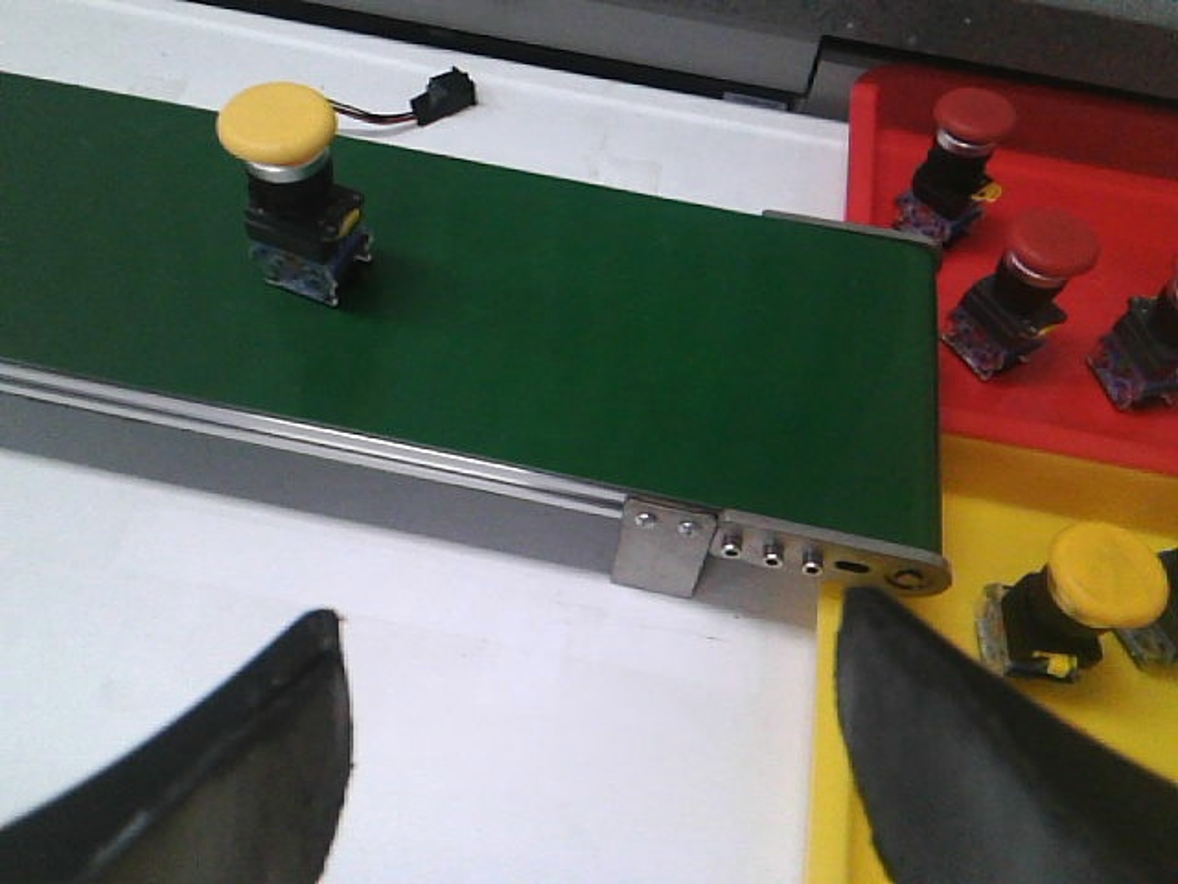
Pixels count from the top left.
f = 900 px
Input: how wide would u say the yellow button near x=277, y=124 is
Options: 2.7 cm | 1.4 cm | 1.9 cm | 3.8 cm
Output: 3.8 cm
